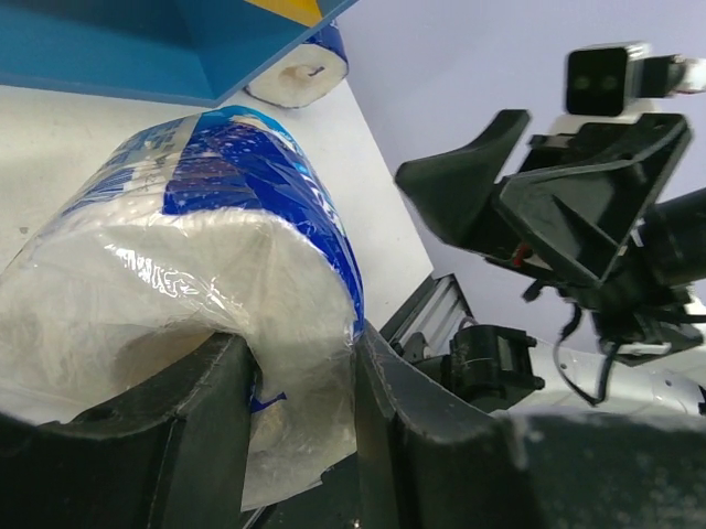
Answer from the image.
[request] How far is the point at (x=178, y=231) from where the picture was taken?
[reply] It's about 4.0 inches away.
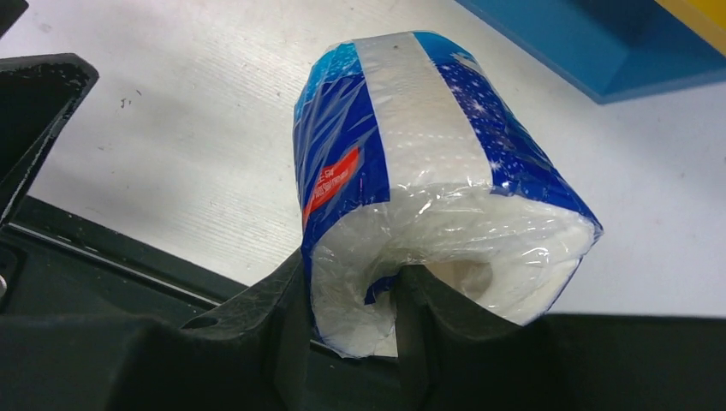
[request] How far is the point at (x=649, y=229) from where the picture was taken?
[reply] It's about 15.1 inches away.
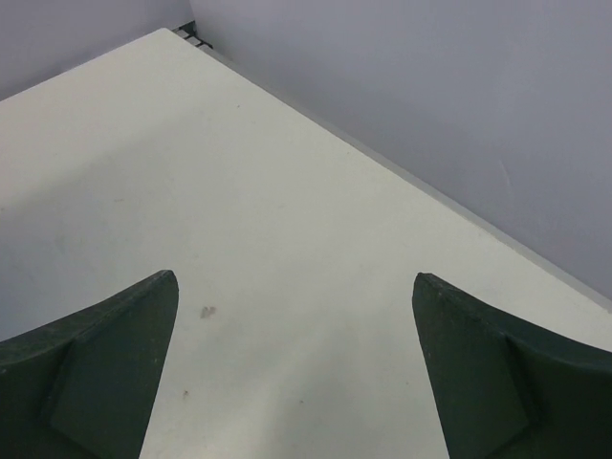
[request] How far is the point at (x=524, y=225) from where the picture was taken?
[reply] It's about 13.0 inches away.
